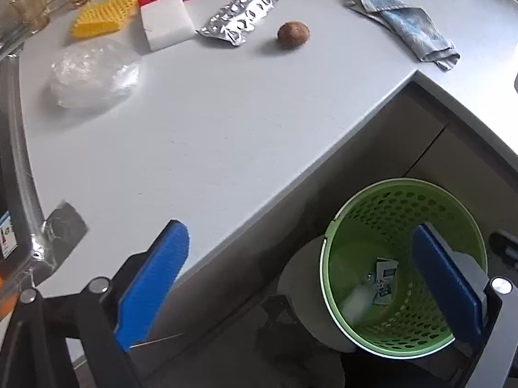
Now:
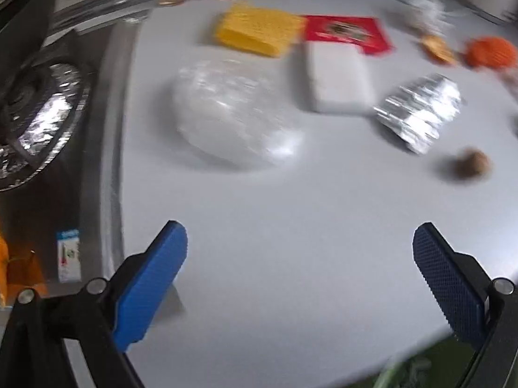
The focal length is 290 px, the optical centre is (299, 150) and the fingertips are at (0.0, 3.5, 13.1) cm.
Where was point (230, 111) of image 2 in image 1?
[87, 72]
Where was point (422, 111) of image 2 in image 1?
[238, 15]
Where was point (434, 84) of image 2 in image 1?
out of view
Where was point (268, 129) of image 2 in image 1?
[115, 71]
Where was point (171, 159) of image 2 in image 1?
[58, 128]
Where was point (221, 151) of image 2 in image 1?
[88, 102]
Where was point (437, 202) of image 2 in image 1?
[264, 71]
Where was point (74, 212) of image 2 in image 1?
[3, 202]
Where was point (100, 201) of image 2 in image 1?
[18, 183]
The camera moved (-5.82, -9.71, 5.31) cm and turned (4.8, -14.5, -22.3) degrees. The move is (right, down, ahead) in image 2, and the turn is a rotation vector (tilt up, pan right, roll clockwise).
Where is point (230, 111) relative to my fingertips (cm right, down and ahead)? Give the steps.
Match in image 1: (87, 72)
Lens distortion: too large to triangulate
Depth ≈ 24.8 cm
Right of the camera ≈ -6.1 cm
Down from the camera ≈ -3.5 cm
Offset = (right, down, depth) − fingertips = (-6.1, -3.5, 24.8) − (0.0, 3.5, 13.1) = (-6.1, -7.0, 11.7) cm
Is that point where the fingertips would close? no
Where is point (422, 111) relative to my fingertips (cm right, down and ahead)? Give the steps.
Match in image 1: (238, 15)
Lens distortion: too large to triangulate
Depth ≈ 28.2 cm
Right of the camera ≈ 12.8 cm
Down from the camera ≈ -4.2 cm
Offset = (right, down, depth) − fingertips = (12.8, -4.2, 28.2) − (0.0, 3.5, 13.1) = (12.8, -7.7, 15.1) cm
Is that point where the fingertips would close? no
